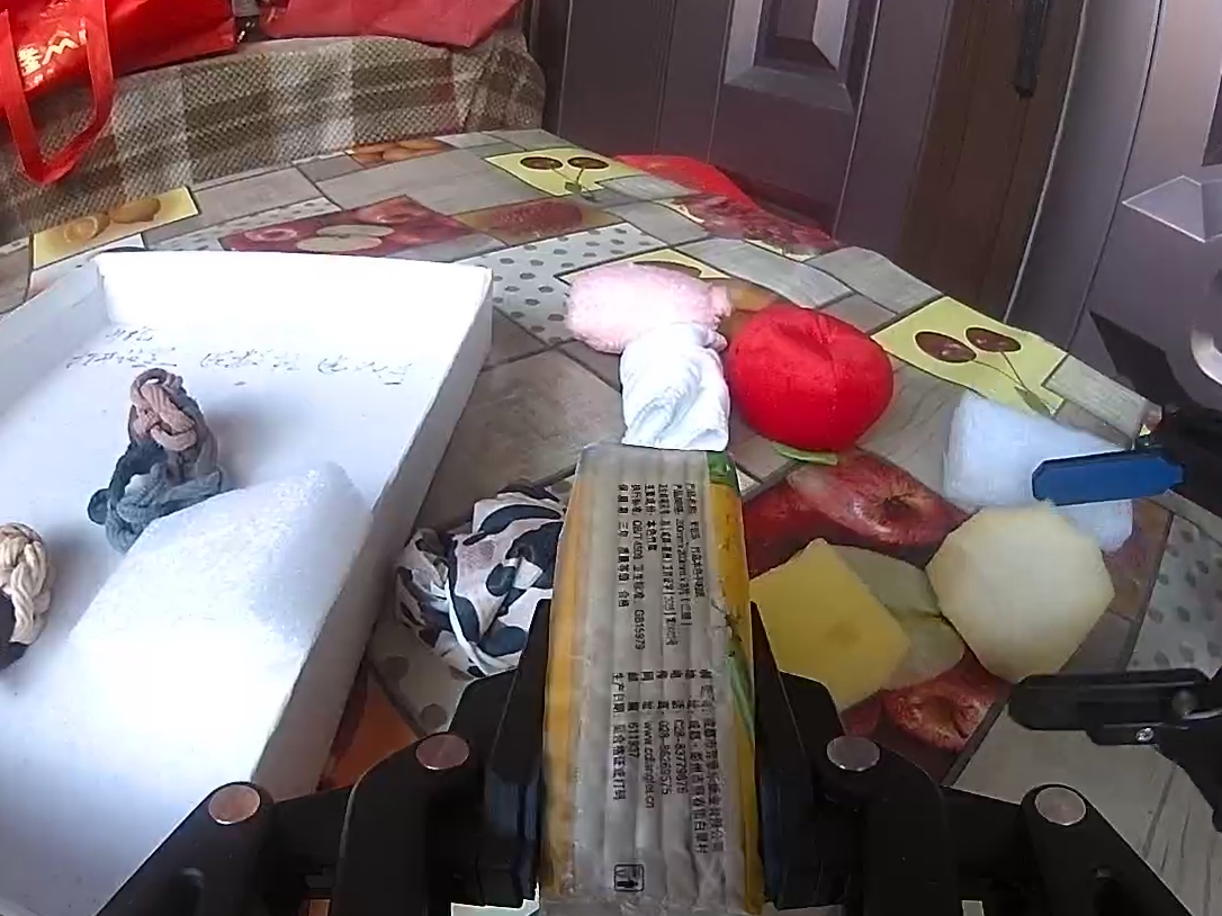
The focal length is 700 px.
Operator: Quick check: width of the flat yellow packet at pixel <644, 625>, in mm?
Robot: 26 millimetres or so.
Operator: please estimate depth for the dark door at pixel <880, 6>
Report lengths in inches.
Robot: Its depth is about 24.6 inches.
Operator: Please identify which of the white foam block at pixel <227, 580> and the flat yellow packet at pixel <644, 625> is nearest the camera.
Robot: the flat yellow packet
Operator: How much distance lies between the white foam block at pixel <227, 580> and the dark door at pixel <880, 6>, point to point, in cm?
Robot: Around 81.3 centimetres.
